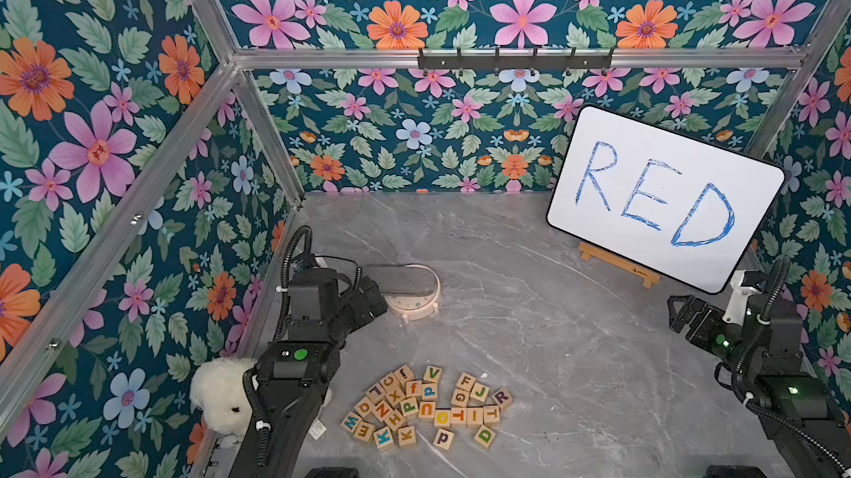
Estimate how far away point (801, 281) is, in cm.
100.8
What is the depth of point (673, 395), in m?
0.89
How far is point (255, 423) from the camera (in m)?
0.48
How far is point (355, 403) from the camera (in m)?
0.85
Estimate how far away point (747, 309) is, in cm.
60.1
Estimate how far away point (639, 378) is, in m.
0.91
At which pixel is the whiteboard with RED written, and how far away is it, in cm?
(686, 210), 94.7 cm
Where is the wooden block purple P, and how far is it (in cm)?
(443, 439), 81.0 cm
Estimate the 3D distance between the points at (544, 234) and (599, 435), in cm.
48.5
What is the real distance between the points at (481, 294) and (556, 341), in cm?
19.7
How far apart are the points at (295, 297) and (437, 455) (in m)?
0.43
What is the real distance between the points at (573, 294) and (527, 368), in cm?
21.4
